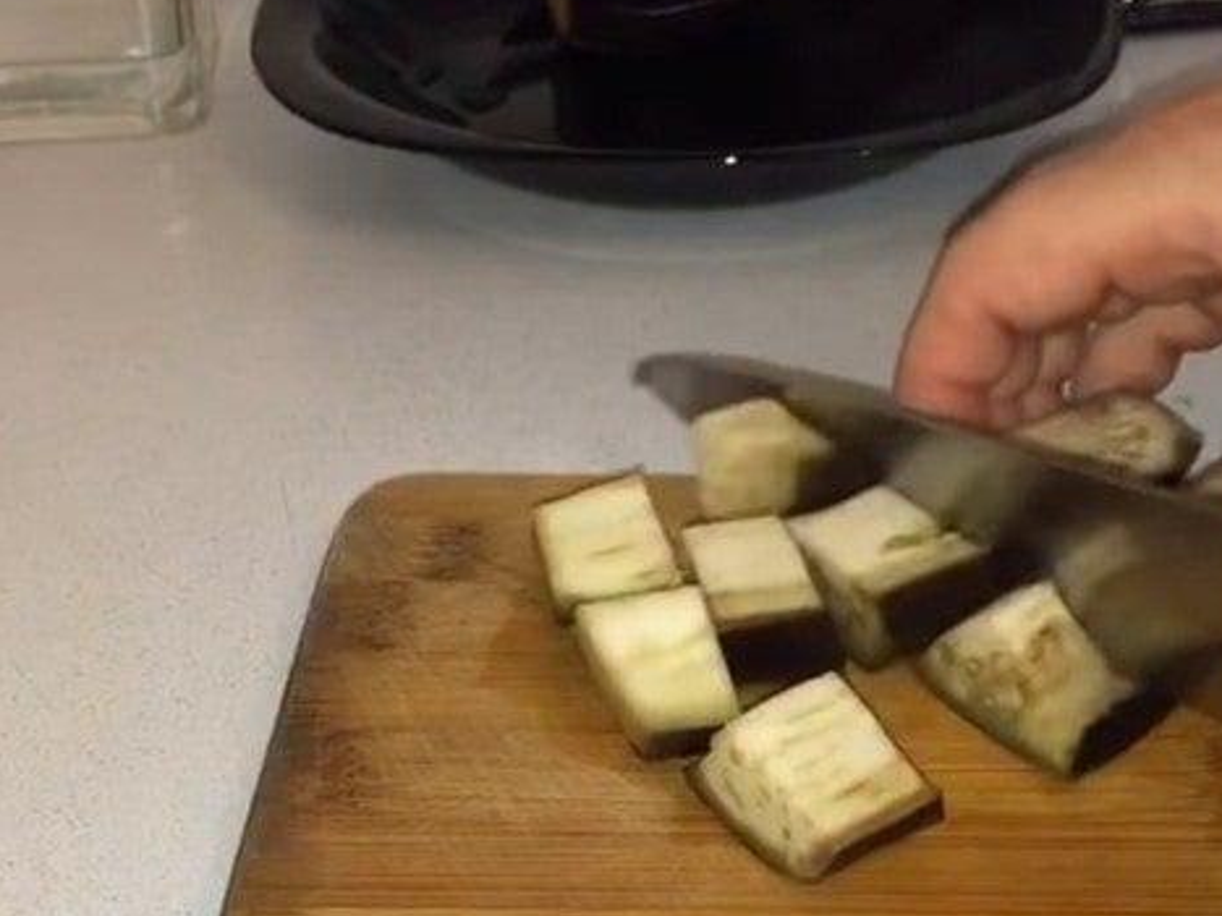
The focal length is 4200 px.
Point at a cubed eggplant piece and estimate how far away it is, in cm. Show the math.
Position in the image: (812, 781)
Endpoints: (692, 765), (940, 804)
Span in pixels = sqrt((940 - 692)**2 + (804 - 765)**2) = 251 px
Actual span ~ 4.9 cm
Depth = focal length * actual span / span in pixels = 4200 * 4.9 / 251 = 82.0 cm
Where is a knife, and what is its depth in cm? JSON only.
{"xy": [1068, 532], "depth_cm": 84.8}
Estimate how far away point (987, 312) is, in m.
0.881
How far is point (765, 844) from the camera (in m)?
0.805
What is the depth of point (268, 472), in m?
0.934
